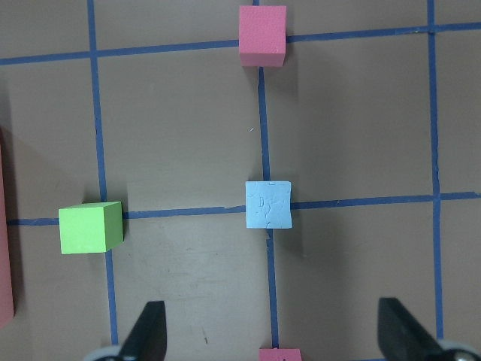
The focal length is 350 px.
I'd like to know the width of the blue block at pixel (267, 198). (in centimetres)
It measures about 5.6 cm.

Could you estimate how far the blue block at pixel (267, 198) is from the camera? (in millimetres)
Approximately 449 mm.

